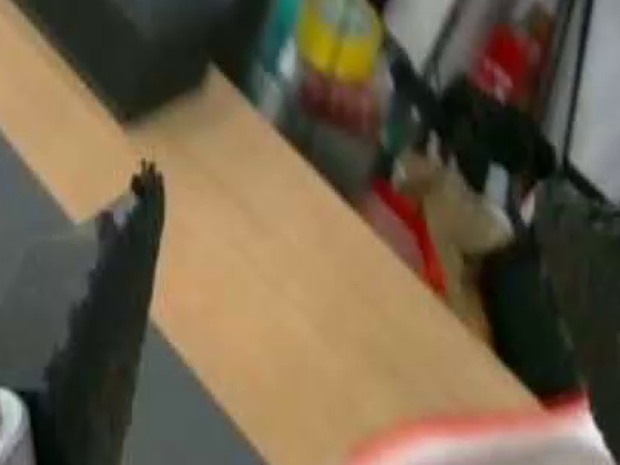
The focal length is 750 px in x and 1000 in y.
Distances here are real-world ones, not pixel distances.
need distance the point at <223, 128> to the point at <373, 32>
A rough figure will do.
My estimate is 33 cm.
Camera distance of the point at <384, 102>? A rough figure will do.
That's 109 cm.
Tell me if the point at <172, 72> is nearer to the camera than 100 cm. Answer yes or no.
yes
